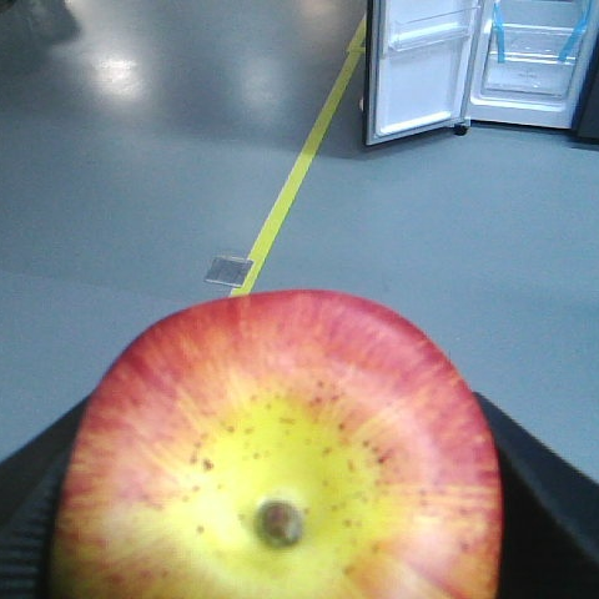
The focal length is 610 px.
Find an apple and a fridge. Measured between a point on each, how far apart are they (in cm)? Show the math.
Apple: pixel (282, 443), depth ≈ 8.7 cm
Fridge: pixel (451, 63), depth ≈ 204.1 cm
Gap in the image plane ≈ 91.3 cm
Depth gap = 204.1 - 8.7 = 195.4 cm
Total distance = √(gap in the image plane² + depth gap²) = √(91.3² + 195.4²) = 215.7 cm
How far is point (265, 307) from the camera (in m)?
0.10
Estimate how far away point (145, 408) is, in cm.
8.8
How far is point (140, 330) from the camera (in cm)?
168.8
